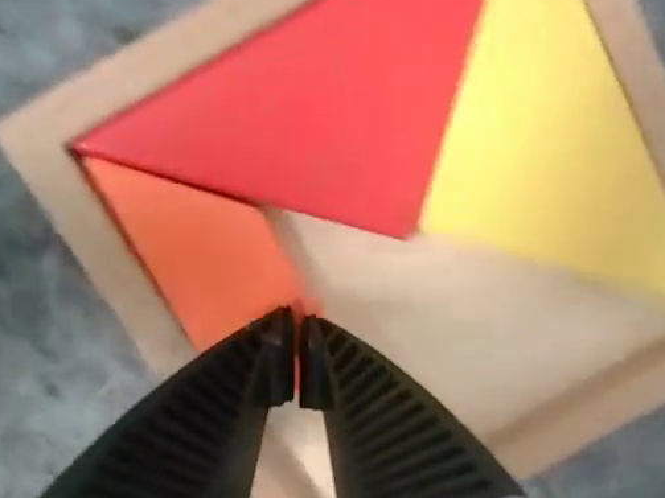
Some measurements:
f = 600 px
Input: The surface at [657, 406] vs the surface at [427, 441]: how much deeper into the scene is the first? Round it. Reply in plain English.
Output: 2 in, approximately.
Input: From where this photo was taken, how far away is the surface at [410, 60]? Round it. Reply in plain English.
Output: 5 in, roughly.
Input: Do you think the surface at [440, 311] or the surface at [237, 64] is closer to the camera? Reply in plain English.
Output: Going with the surface at [237, 64].
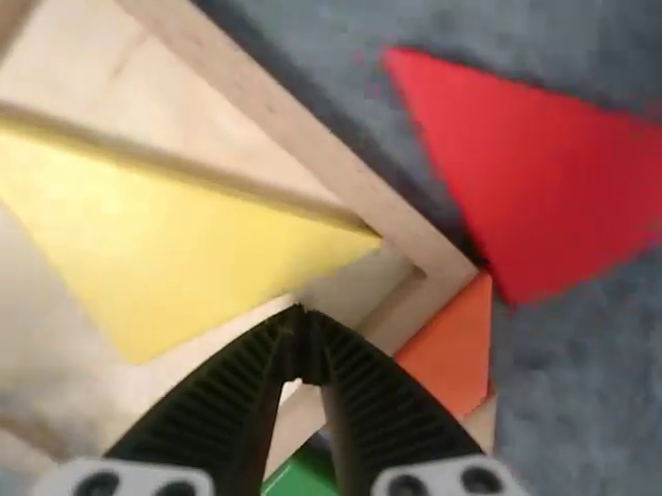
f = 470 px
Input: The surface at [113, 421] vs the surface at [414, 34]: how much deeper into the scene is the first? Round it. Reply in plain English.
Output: 1 in, approximately.
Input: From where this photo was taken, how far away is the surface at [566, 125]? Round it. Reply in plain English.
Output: 4 in, roughly.
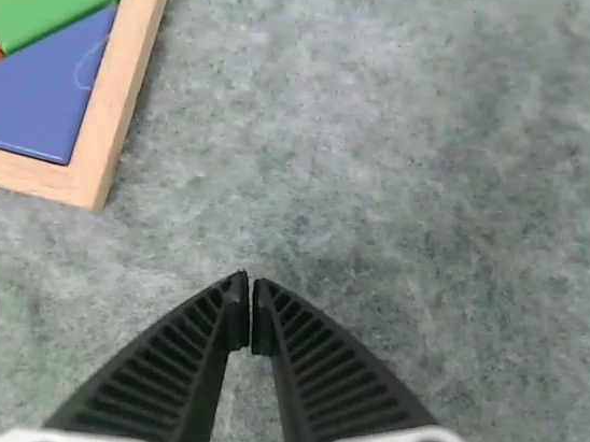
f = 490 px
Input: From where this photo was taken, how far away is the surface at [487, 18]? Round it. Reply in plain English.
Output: 6 in, roughly.
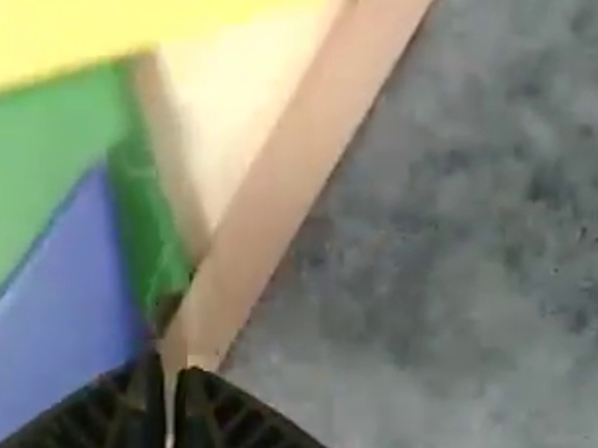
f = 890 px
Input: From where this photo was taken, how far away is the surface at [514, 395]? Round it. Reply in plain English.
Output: 6 in, roughly.
